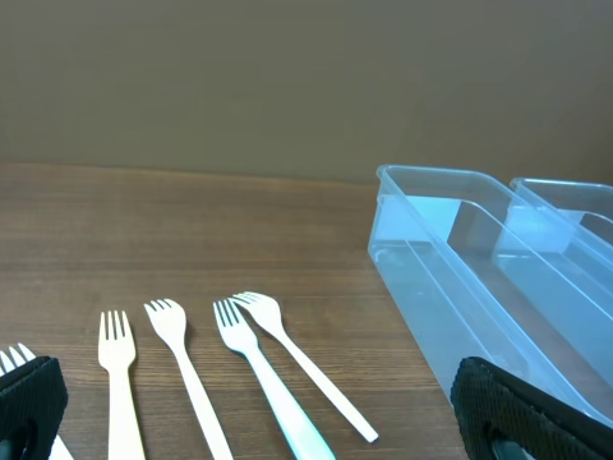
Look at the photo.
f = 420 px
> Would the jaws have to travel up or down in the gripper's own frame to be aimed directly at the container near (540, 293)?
down
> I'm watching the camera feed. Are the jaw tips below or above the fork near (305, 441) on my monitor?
above
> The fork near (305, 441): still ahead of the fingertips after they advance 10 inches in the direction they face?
nope
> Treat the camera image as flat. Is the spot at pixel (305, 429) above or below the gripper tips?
below
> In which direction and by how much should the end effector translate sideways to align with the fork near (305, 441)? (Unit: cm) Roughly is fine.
3 right
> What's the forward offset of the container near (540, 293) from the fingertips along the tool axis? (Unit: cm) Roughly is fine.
27
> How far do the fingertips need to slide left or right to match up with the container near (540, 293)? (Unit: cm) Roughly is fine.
28 right
